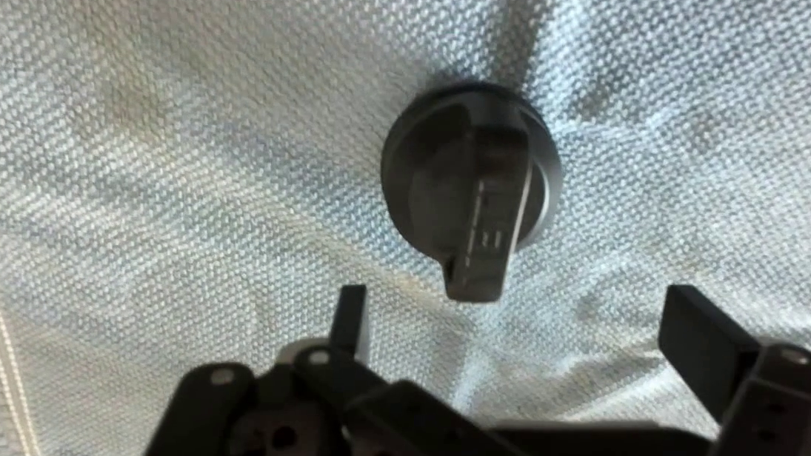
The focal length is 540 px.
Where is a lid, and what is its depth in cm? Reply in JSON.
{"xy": [452, 174], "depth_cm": 19.6}
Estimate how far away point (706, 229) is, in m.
0.288
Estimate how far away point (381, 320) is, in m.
0.314
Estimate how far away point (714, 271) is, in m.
0.301
